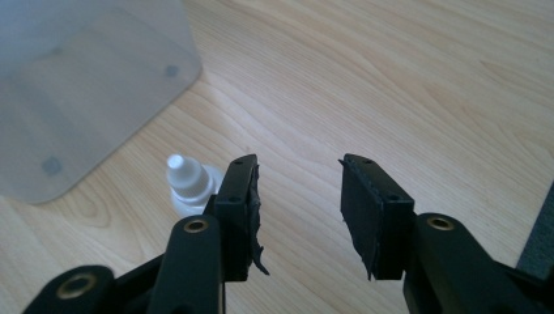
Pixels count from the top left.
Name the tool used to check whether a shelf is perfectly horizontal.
A spirit level
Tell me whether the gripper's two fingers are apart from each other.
Yes, there is an open gap between the two fingers.
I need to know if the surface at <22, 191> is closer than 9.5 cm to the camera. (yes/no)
no
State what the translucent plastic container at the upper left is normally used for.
Storing or holding things
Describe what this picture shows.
A black two-fingered gripper is open above a light wood-grain surface, with a small white bottle beside its left finger and a translucent plastic container at the upper left.
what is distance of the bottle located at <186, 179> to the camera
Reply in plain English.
The bottle located at <186, 179> has a depth from the camera of 12.2 cm.
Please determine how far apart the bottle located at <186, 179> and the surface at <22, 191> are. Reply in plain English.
The vector from the bottle located at <186, 179> to the surface at <22, 191> has a length of 13.9 cm.
